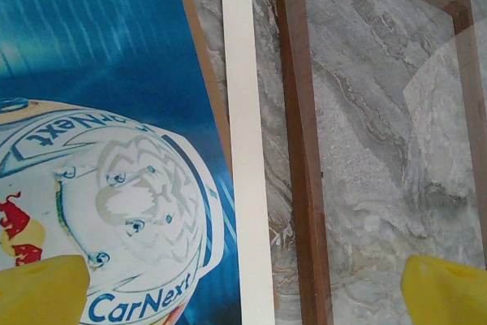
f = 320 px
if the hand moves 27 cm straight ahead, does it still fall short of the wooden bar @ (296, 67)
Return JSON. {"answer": false}
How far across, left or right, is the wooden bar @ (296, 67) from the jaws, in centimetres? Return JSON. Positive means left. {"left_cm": -4.0}
